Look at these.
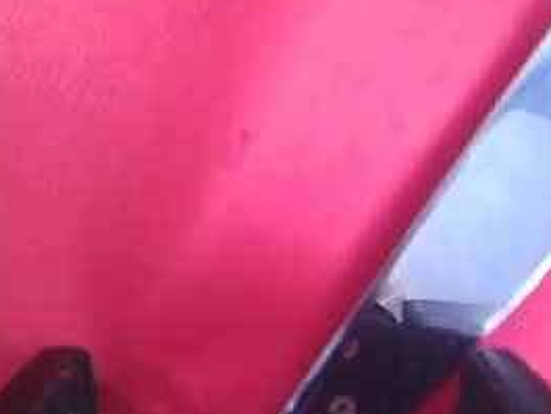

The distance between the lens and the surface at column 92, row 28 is 124 mm.
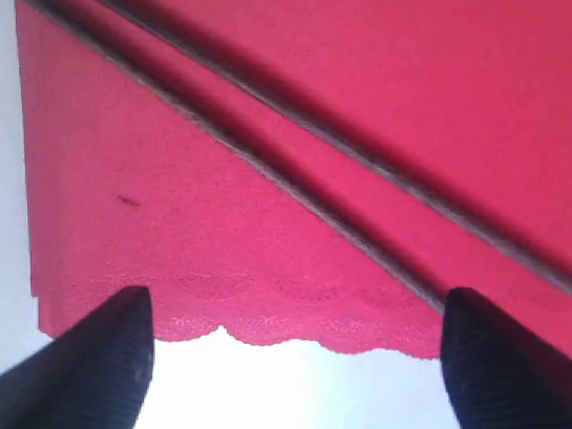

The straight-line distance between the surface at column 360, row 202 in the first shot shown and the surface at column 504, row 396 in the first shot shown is 30 mm.
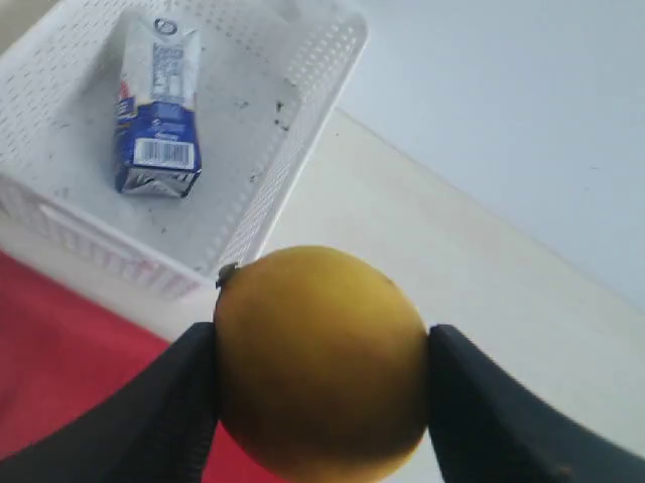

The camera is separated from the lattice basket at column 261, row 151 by 367 mm.
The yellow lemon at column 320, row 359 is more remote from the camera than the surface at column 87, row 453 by 29 mm.
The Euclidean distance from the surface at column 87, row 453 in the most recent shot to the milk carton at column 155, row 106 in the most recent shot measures 253 mm.
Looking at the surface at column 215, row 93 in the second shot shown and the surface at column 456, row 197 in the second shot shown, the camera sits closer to the surface at column 215, row 93 in the second shot shown.
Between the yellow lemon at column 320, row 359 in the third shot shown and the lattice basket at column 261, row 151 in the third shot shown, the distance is 285 mm.
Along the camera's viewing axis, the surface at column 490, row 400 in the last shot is 83 mm out.
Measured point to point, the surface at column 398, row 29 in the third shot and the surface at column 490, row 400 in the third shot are 298 mm apart.
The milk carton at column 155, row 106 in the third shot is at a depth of 291 mm.
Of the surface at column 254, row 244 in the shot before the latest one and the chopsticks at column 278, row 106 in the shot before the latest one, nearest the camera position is the chopsticks at column 278, row 106 in the shot before the latest one.
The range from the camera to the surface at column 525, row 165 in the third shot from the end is 121 mm.
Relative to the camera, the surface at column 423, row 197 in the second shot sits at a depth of 196 mm.
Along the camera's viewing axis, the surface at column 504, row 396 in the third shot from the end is 104 mm out.
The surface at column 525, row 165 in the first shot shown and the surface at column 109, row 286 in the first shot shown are 52 mm apart.
